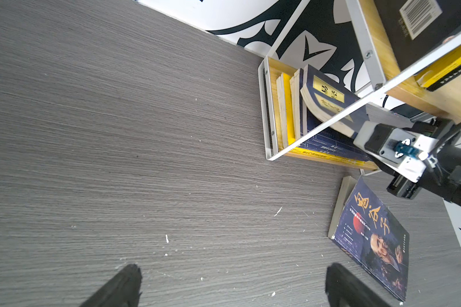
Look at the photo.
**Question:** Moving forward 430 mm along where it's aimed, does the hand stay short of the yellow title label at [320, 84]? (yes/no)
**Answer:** No.

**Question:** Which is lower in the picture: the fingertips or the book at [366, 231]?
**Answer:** The fingertips.

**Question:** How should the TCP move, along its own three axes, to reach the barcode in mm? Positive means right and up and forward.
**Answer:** +190, +129, +171

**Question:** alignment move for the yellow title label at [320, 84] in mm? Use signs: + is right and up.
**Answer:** +163, +53

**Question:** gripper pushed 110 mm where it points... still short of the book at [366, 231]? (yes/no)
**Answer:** Yes.

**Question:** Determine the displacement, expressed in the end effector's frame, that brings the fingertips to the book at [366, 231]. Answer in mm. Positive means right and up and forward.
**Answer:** +281, -206, +235

